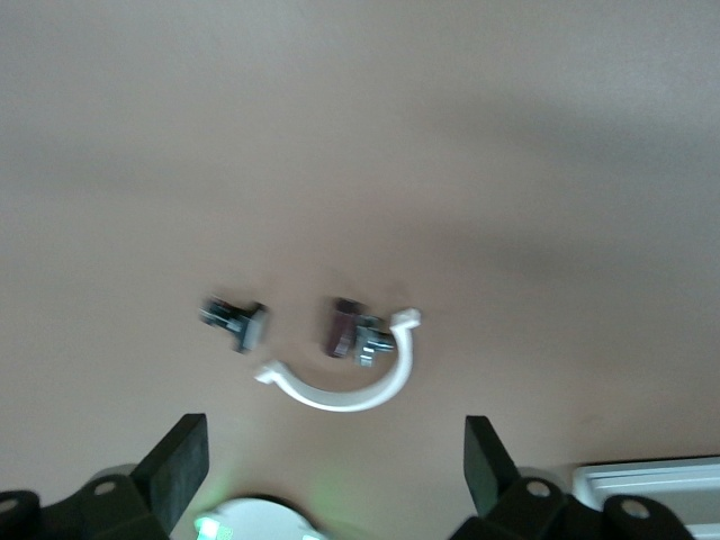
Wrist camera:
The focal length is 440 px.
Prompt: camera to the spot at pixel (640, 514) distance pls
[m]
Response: Around 0.093 m.

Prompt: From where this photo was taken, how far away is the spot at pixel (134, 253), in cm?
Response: It's 46.1 cm away.

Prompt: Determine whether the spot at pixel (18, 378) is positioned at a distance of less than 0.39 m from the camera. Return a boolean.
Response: false

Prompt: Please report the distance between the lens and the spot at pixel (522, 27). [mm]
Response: Roughly 349 mm.

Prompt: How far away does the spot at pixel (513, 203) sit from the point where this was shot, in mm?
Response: Roughly 414 mm from the viewpoint.

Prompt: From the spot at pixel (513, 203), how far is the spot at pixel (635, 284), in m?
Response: Just about 0.161 m.

